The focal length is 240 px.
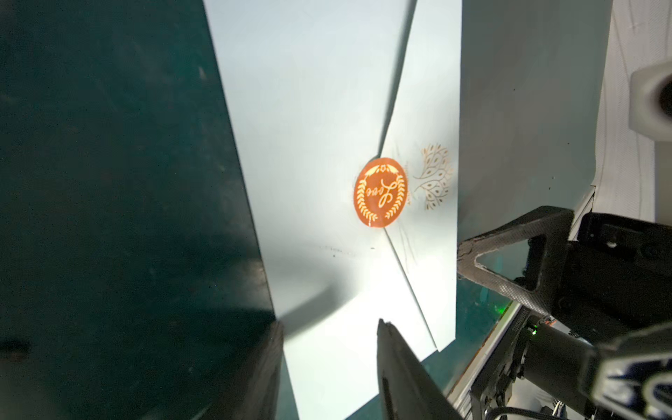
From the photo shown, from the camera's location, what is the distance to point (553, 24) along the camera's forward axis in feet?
0.628

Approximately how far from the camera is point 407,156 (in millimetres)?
116

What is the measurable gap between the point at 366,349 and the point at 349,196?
0.081 metres

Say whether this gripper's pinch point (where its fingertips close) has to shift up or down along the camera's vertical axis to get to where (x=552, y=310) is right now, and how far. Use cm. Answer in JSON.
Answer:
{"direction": "down", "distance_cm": 1.9}

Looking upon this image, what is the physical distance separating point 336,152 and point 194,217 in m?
0.054

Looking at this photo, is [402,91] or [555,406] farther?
[555,406]

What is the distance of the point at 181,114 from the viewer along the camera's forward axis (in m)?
0.064

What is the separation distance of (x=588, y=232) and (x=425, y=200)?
0.374ft

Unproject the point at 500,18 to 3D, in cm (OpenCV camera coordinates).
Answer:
(10.4, -10.7, 14.5)

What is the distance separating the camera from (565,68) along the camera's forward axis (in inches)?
8.87

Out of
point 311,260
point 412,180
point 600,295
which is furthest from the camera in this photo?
point 600,295

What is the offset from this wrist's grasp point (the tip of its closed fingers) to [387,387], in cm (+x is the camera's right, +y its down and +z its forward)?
(2.0, 1.4, -0.8)

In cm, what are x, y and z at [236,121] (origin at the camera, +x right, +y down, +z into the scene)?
(-2.9, -2.3, 7.1)

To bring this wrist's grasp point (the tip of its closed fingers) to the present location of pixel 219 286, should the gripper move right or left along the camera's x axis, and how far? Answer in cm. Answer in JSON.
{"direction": "left", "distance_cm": 3.7}

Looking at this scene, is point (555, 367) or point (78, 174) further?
point (555, 367)

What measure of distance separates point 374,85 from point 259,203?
6.5cm

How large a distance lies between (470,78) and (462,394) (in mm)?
252

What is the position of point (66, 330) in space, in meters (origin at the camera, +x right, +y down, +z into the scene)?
(-0.067, 0.030, 0.059)

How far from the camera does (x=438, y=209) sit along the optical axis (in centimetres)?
14.0

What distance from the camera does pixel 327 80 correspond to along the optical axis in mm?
86

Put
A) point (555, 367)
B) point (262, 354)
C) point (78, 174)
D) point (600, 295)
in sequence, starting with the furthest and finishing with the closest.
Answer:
point (555, 367) > point (600, 295) > point (262, 354) > point (78, 174)

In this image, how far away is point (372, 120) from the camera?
101mm

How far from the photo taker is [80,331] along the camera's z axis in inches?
2.37

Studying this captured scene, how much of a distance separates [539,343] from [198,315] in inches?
13.75

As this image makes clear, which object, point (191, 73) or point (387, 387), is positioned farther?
point (387, 387)

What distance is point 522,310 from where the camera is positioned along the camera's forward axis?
0.269m

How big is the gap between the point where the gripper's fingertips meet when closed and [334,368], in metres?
0.031
